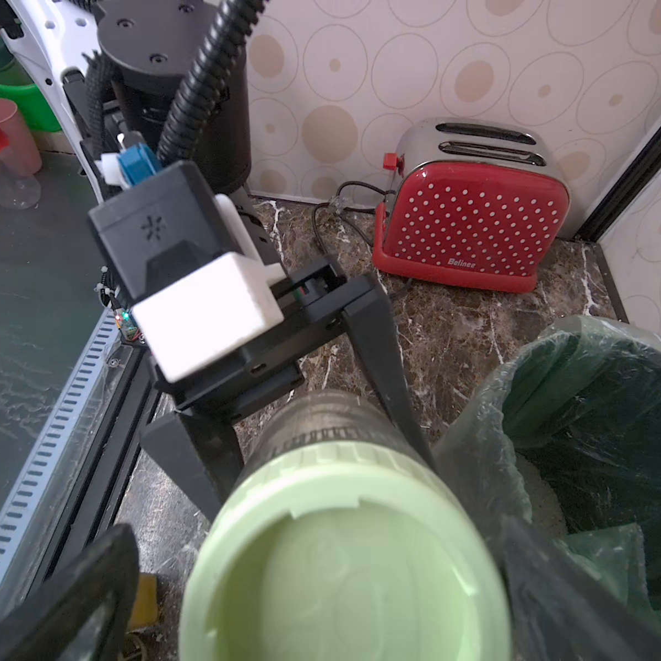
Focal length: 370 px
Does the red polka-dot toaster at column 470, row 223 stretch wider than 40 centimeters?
nope

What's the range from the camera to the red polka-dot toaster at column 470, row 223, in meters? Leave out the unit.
0.545

